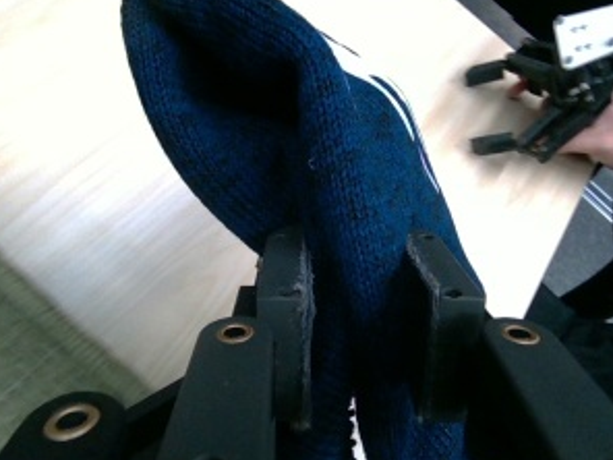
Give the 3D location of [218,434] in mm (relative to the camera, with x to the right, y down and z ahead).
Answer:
(-10, 24, 52)

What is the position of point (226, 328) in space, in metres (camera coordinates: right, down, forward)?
(-0.013, 0.016, 0.072)

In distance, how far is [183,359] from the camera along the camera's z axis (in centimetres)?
31.8

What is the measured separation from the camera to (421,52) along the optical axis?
1.640 ft

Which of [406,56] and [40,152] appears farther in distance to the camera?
[406,56]

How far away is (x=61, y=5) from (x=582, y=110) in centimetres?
47.8

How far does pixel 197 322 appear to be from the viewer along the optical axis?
0.330m

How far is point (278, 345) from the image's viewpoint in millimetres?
76

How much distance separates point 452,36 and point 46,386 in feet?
1.728

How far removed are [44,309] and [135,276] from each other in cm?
6.1

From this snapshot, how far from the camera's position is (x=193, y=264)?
0.343 metres

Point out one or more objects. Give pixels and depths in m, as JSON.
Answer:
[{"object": "navy knit", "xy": [328, 154], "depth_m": 0.091}]

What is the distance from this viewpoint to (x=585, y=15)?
366mm

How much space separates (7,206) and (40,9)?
0.181 m

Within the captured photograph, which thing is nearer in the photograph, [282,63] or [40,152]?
[282,63]

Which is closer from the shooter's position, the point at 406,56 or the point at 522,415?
the point at 522,415

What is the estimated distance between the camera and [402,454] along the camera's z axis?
91 mm

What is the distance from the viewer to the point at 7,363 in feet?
0.924
